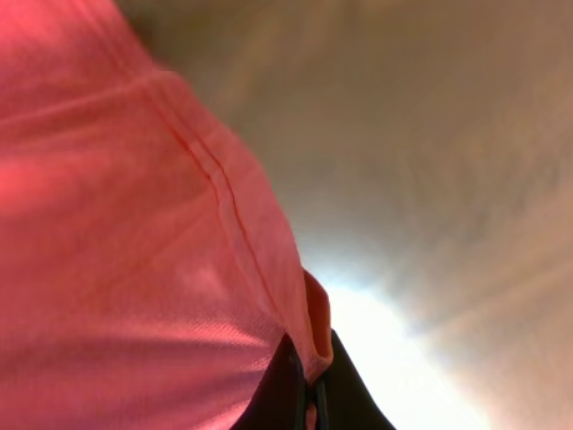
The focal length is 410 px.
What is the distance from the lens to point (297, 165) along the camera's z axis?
26.6cm

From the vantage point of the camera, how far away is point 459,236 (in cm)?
29.1

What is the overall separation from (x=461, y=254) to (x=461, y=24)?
0.159 m

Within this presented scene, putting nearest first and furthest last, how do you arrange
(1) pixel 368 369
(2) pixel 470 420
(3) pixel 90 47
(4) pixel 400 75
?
(3) pixel 90 47 < (4) pixel 400 75 < (1) pixel 368 369 < (2) pixel 470 420

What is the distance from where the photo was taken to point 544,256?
302 millimetres

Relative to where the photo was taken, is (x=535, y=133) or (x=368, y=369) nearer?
(x=535, y=133)

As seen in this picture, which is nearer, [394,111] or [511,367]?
[394,111]

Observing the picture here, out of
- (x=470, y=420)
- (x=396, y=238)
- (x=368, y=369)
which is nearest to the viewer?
(x=396, y=238)

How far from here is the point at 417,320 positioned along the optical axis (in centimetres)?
30.8

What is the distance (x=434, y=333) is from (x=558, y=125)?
0.585ft

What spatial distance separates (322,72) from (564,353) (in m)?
0.308

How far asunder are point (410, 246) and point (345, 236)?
0.049m

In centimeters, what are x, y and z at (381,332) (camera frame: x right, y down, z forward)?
(7.3, 9.0, 30.7)

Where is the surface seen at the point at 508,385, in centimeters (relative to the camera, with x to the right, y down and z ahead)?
(19.0, 14.6, 33.3)

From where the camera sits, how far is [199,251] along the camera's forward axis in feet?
0.868

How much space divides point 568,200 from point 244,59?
0.255 metres

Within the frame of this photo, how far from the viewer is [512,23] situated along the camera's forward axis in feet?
0.826

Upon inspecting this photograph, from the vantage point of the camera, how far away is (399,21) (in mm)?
246

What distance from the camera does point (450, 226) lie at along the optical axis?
288 millimetres

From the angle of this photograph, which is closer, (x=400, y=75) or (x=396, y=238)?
(x=400, y=75)

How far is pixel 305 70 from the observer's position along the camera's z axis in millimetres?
250

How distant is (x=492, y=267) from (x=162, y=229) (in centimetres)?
24.2

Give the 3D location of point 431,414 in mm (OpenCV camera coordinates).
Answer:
(123, 169, 334)
